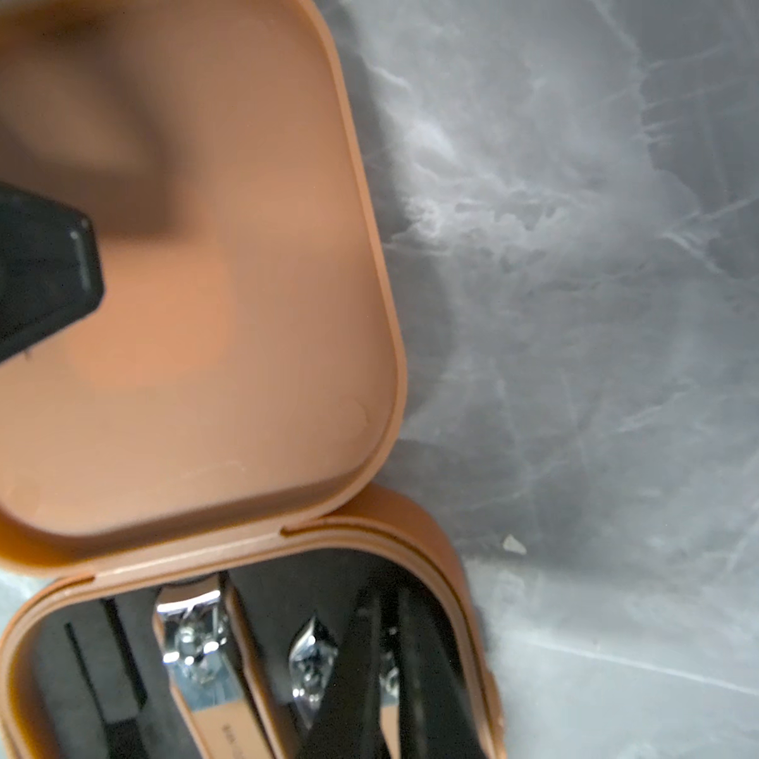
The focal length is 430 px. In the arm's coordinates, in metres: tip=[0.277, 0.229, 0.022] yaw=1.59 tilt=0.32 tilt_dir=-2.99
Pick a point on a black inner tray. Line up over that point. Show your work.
Black inner tray: at (93, 656)
Spot straight below the gripper: (374, 576)
Offset right in the picture: about -0.065 m
Offset up in the picture: about -0.013 m
Picture right, in the arm's axes = (cos(yaw), sin(yaw)) = (cos(1.59), sin(1.59)) = (-0.019, 1.000)
Picture up, in the arm's axes = (-sin(yaw), cos(yaw)) = (-1.000, -0.019)
Move = offset right * picture right + offset up * picture up = -0.065 * (-0.019, 1.000) + (-0.013) * (-1.000, -0.019) = (0.014, -0.065) m
Target = tip + move = (0.277, 0.229) + (0.014, -0.065) = (0.291, 0.164) m
Length of the move = sqrt(0.014^2 + (-0.065)^2) = 0.066 m
Already lined up (within 0.02 m)? 0.066 >= 0.02, so no
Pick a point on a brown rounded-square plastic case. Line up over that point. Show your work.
Brown rounded-square plastic case: at (382, 525)
Spot straight below the gripper: (374, 576)
Offset right in the picture: about 0.002 m
Offset up in the picture: about 0.020 m
Picture right, in the arm's axes = (cos(yaw), sin(yaw)) = (cos(1.59), sin(1.59)) = (-0.019, 1.000)
Picture up, in the arm's axes = (-sin(yaw), cos(yaw)) = (-1.000, -0.019)
Move = offset right * picture right + offset up * picture up = 0.002 * (-0.019, 1.000) + 0.020 * (-1.000, -0.019) = (-0.020, 0.002) m
Target = tip + move = (0.277, 0.229) + (-0.020, 0.002) = (0.257, 0.231) m
Length of the move = sqrt((-0.020)^2 + 0.002^2) = 0.02010 m
Already lined up (within 0.02 m)? 0.02010 >= 0.02, so no
